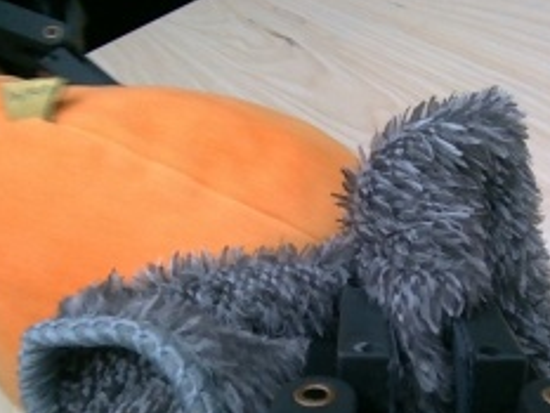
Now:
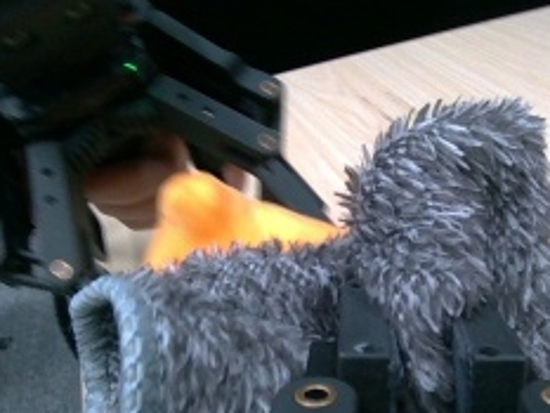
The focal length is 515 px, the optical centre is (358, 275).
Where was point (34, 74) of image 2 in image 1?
out of view
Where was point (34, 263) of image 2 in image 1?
moved
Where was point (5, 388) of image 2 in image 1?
hidden
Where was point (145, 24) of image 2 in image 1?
out of view
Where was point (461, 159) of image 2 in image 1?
moved
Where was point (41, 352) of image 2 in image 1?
hidden
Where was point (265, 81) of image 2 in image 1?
out of view
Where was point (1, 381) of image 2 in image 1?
out of view
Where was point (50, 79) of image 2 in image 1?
out of view
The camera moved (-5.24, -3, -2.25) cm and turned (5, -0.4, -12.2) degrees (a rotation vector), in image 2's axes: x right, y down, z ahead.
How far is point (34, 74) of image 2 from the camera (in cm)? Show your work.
In image 1: out of view, so can't triangulate
Depth ≈ 16.4 cm
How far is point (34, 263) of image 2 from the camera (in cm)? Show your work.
In image 1: it moved, so can't triangulate
Depth ≈ 15.9 cm
